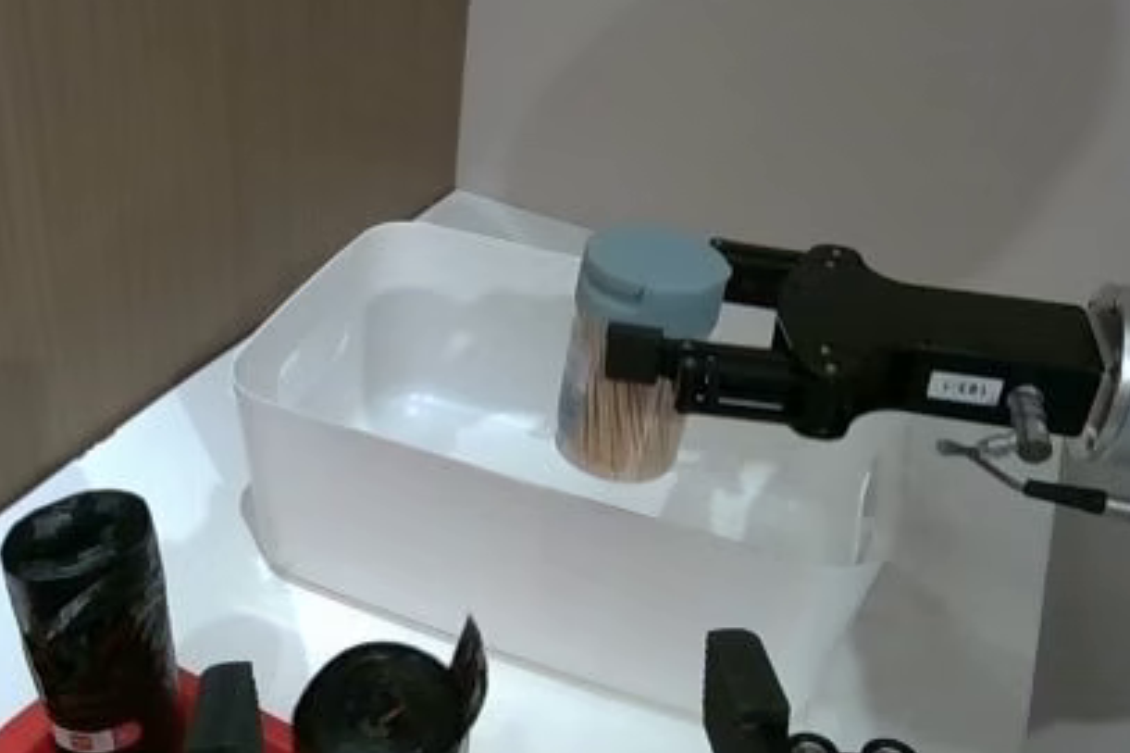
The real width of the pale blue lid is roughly 45 millimetres.
